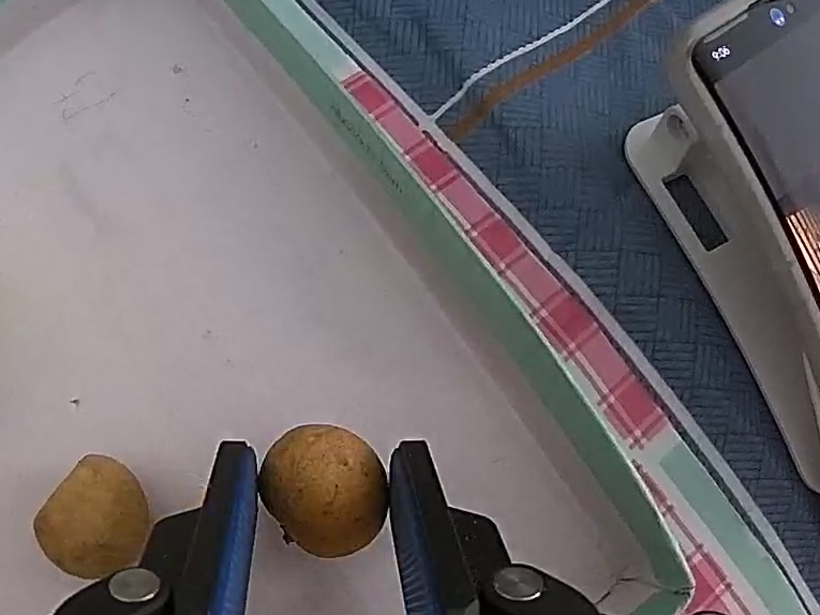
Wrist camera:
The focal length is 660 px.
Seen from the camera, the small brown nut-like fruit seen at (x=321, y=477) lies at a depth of 5 inches.
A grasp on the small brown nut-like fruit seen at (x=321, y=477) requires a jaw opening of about 1 inch.
